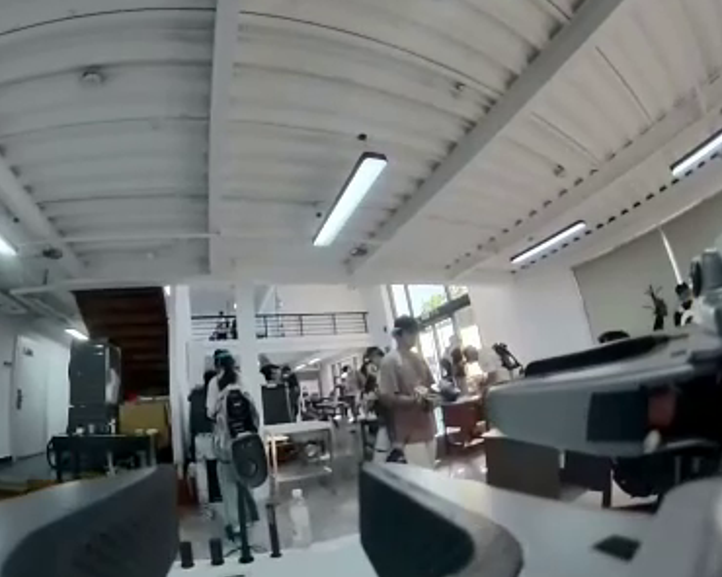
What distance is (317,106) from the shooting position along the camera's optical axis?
4.518 feet

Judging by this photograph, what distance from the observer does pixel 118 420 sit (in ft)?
6.106

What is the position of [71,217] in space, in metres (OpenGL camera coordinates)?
(-1.919, 0.580, -1.377)

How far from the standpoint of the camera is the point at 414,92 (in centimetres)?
143.7

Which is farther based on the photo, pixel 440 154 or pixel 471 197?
pixel 471 197

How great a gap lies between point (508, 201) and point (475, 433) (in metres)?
2.403

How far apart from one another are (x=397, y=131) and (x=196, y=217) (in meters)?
1.453

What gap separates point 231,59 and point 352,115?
2.256ft

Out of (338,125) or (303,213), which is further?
(303,213)

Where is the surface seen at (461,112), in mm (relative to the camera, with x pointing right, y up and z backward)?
(607, 994, -1622)

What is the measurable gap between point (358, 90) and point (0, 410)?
4.298 m

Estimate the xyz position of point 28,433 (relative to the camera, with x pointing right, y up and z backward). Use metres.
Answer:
(-3.668, -1.615, -1.672)

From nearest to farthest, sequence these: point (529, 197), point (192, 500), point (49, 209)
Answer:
point (49, 209), point (192, 500), point (529, 197)

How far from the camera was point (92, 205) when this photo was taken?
138.7 centimetres

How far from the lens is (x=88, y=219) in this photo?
1.469 meters

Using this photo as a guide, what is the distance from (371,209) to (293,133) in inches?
39.86

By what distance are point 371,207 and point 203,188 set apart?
49.90 inches

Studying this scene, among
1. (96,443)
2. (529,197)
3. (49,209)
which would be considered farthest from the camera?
(529,197)

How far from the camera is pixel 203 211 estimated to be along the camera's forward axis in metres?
1.857

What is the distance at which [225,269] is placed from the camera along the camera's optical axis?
267.6cm

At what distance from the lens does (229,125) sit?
4.315 ft

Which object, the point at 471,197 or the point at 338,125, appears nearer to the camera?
the point at 338,125

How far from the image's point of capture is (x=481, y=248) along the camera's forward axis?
354.5 cm
